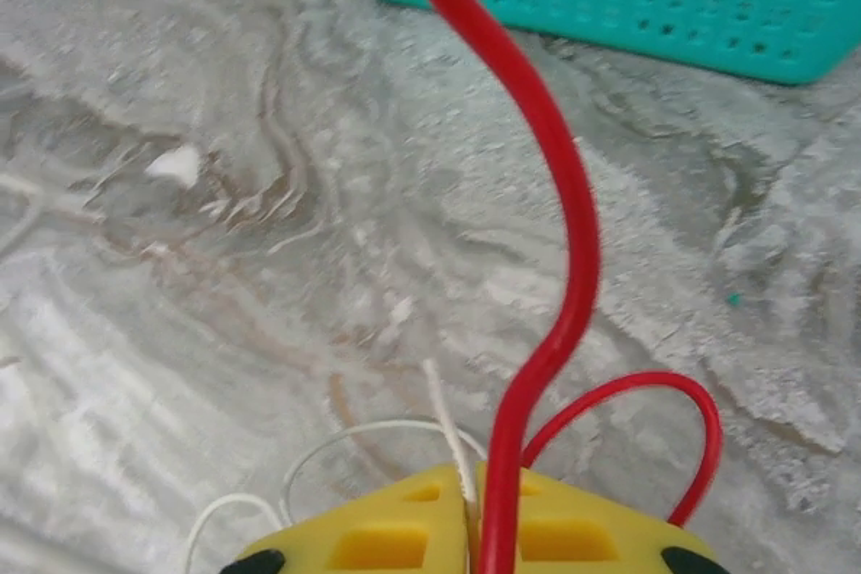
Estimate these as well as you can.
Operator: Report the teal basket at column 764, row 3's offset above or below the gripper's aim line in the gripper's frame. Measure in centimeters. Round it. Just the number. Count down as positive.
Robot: -7
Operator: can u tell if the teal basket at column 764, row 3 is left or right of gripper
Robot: right
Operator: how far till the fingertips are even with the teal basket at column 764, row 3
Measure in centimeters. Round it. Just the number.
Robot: 13
